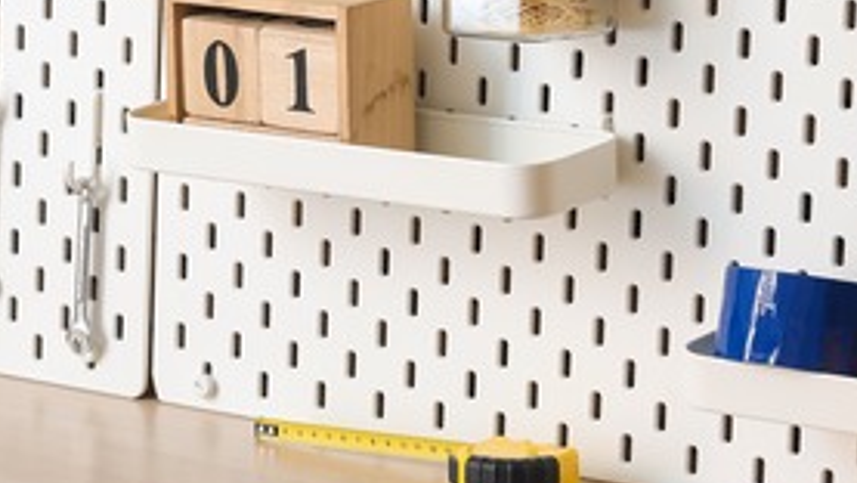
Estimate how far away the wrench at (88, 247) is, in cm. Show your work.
Opposite edges: (91, 99), (91, 368)
True size across the line of sight: about 18.8 cm
Size in the image = 368 - 99 = 269 px
Focal length: about 2910 px
Distance = focal length * true size / size in the image = 2910 * 18.8 / 269 = 203.4 cm
